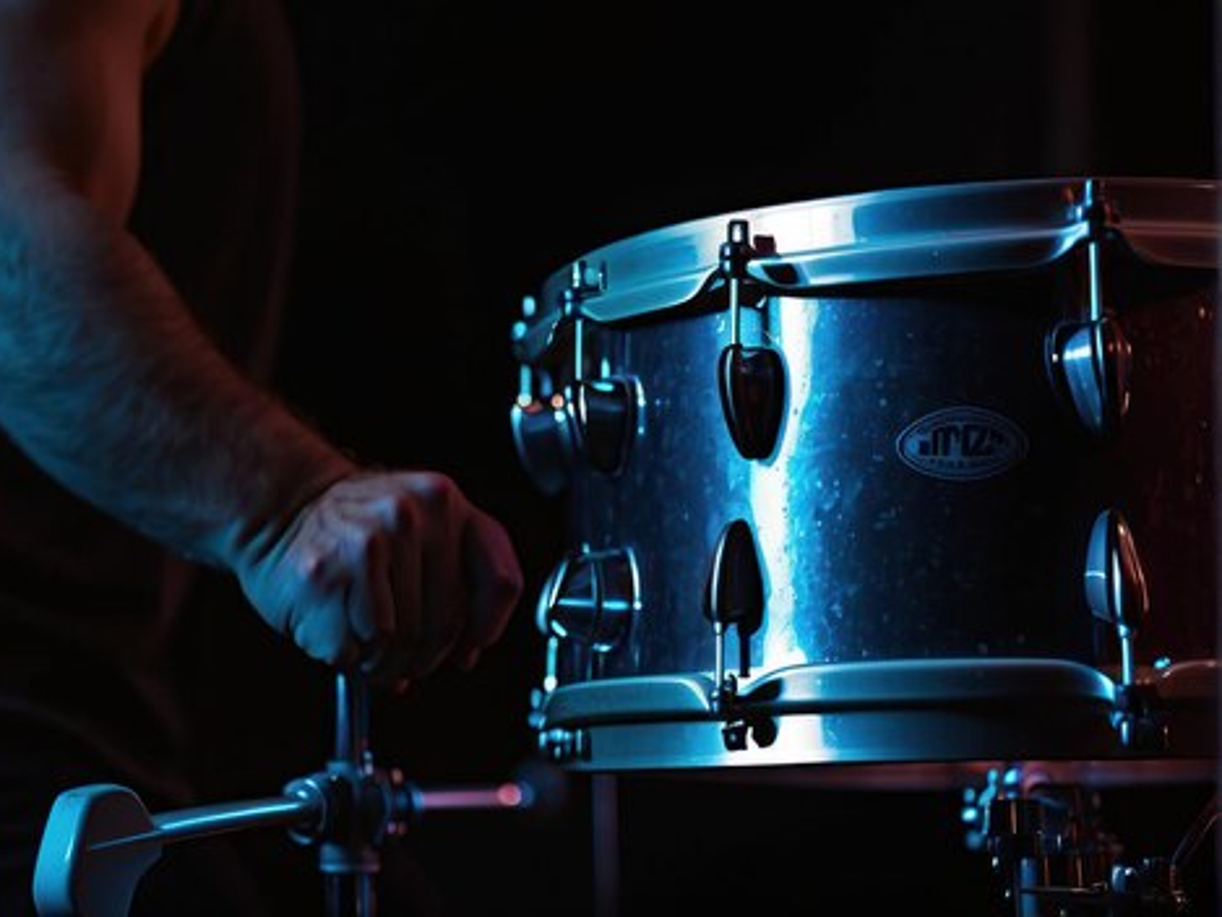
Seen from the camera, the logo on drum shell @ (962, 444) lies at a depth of 111cm.
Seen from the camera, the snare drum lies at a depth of 112cm.
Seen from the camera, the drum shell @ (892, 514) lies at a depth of 112cm.
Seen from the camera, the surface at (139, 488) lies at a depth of 117cm.
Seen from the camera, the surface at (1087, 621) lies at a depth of 110cm.
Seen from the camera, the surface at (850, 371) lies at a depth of 113cm.
